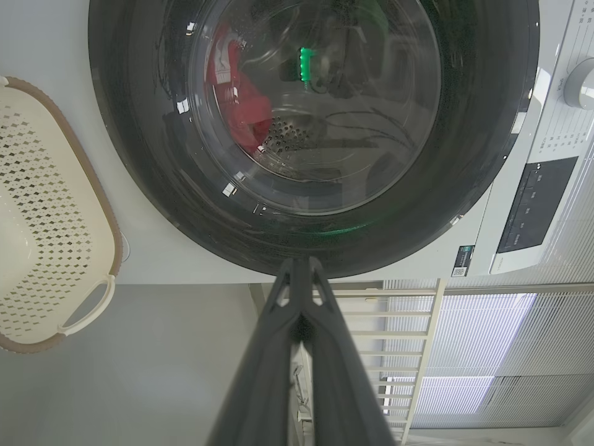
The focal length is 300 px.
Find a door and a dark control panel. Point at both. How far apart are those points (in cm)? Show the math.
Door: pixel (132, 155), depth ~ 37.6 cm
Dark control panel: pixel (536, 204), depth ~ 43.5 cm
Difference in the image plane ~ 56.1 cm
Depth difference = 43.5 - 37.6 = 5.9 cm
Straight-line distance = sqrt(difference in the image plane**2 + depth difference**2) = sqrt(56.1**2 + 5.9**2) = 56.4 cm
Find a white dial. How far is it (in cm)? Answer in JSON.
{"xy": [588, 83], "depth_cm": 33.3}
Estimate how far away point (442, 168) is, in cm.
37.4
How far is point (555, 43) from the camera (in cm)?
32.3
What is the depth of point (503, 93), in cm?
31.2
